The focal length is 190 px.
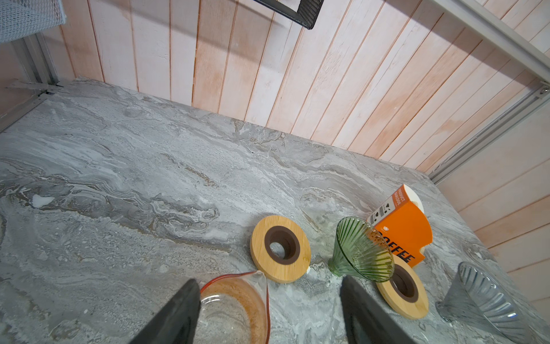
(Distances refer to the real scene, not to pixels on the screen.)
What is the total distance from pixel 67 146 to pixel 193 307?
1.262 feet

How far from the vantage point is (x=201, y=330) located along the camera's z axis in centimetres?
22.4

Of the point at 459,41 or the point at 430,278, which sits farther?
the point at 459,41

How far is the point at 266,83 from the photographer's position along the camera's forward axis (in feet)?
1.58

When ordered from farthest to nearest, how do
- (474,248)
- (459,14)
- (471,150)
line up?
(471,150) → (474,248) → (459,14)

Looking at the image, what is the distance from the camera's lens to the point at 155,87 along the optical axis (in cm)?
45.9

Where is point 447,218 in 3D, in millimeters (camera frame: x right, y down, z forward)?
(549, 119, 593)

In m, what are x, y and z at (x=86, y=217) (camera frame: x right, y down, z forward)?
(-0.246, 0.050, 0.258)

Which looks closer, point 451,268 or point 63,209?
point 63,209

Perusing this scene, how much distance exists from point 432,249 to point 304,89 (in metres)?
0.49

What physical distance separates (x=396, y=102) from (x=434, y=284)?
1.433 feet

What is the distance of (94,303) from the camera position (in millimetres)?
209

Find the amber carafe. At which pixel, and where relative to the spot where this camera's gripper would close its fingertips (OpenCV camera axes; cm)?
(235,307), offset (-4.4, 10.8, 15.8)

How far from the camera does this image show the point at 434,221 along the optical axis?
557mm

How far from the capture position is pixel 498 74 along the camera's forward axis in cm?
52.4

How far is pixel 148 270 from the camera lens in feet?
0.80

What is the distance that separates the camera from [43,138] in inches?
12.08

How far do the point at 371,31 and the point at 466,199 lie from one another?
0.65 meters
